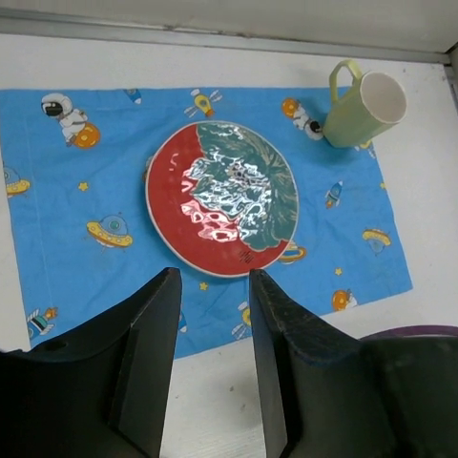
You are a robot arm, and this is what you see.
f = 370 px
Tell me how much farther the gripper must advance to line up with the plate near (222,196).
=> approx. 0.281 m
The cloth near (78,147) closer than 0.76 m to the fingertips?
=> yes
